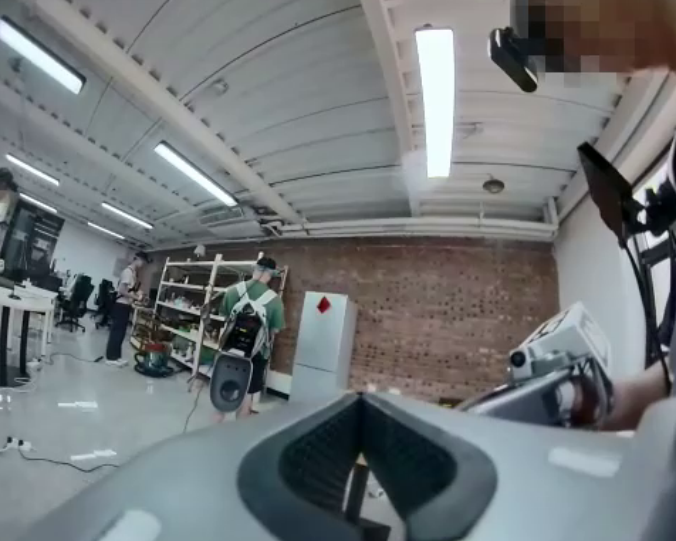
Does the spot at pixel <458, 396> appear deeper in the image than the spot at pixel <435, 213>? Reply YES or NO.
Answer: NO
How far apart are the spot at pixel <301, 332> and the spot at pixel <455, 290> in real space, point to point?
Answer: Looks like 6.5 ft.
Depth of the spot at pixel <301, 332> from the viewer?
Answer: Looks like 7.8 ft.
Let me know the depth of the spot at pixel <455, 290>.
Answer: About 8.2 ft from the camera.
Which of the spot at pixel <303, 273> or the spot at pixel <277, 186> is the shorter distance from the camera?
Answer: I'd say the spot at pixel <277, 186>.
